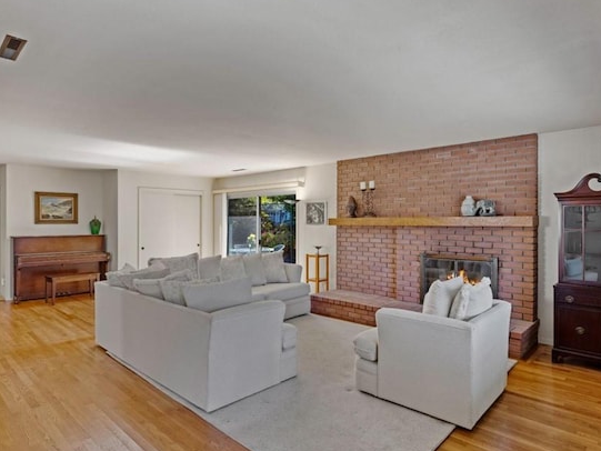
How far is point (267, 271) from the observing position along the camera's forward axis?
575 cm

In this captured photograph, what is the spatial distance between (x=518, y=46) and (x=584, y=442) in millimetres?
2416

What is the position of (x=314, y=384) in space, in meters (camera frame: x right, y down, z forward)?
(0.12, 1.31, 3.26)

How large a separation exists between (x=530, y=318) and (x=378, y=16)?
3.79m

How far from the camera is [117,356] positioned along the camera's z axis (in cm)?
387

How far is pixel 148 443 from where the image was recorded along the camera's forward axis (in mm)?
2444

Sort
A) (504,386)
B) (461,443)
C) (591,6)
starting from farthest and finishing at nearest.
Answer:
(504,386)
(461,443)
(591,6)

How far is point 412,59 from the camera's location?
2346 mm

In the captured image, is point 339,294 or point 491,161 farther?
point 339,294

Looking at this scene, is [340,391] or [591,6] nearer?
[591,6]

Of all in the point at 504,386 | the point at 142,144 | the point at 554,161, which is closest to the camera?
the point at 504,386

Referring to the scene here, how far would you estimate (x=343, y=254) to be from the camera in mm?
6224

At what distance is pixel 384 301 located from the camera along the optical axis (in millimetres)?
5331

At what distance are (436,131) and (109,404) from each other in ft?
12.6

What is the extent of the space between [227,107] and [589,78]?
270cm

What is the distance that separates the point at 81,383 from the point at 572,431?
3666 millimetres

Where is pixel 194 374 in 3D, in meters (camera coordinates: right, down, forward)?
(-0.76, 1.08, 2.89)

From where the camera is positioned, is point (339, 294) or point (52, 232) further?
point (52, 232)

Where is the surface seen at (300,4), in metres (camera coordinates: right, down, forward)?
(0.00, -1.00, 1.79)

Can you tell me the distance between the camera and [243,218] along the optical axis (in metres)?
8.41

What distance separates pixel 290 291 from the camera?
5388 millimetres

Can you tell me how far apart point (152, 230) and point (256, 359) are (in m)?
5.60

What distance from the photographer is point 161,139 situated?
4.65 meters
